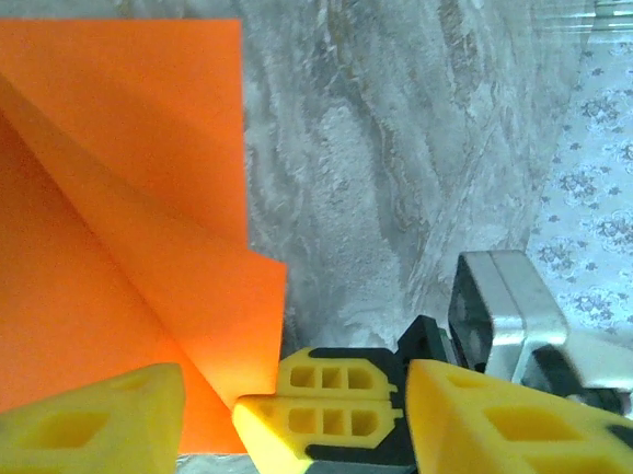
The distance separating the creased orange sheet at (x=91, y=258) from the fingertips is 6.6 cm.
